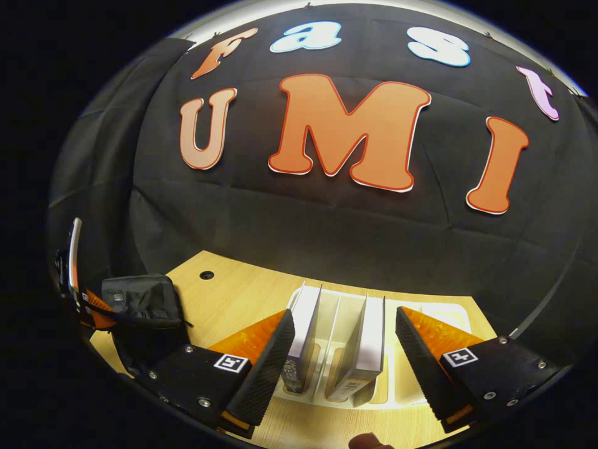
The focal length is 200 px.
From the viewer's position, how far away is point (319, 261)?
2.040 ft

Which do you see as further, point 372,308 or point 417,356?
point 372,308

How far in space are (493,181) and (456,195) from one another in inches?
4.51

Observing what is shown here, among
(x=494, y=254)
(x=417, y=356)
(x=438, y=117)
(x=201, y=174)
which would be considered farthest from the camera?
(x=201, y=174)

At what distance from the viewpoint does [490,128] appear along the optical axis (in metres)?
0.243

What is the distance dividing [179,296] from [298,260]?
1.433 feet

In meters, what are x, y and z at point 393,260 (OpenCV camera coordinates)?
(0.266, 0.119, 0.517)

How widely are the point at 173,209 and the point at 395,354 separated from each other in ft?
3.244

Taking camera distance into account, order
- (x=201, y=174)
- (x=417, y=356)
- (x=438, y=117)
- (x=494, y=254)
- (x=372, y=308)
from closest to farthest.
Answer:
1. (x=417, y=356)
2. (x=372, y=308)
3. (x=438, y=117)
4. (x=494, y=254)
5. (x=201, y=174)

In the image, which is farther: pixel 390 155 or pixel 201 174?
pixel 201 174

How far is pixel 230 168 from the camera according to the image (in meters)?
0.568

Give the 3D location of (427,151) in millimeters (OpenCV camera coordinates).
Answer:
(272, -187, 346)

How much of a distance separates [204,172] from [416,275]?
791mm

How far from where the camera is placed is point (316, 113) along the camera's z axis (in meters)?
0.406

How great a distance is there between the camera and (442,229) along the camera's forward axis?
413 millimetres

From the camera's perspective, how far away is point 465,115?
0.268 m

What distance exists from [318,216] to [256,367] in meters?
0.479

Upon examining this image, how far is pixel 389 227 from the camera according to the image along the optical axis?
1.544ft

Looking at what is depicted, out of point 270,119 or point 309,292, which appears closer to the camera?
point 309,292

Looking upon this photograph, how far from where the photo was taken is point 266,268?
732mm

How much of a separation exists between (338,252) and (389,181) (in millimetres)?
277

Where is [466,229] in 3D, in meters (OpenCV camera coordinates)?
(0.425, 0.011, 0.383)

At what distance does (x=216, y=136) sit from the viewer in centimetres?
53.7
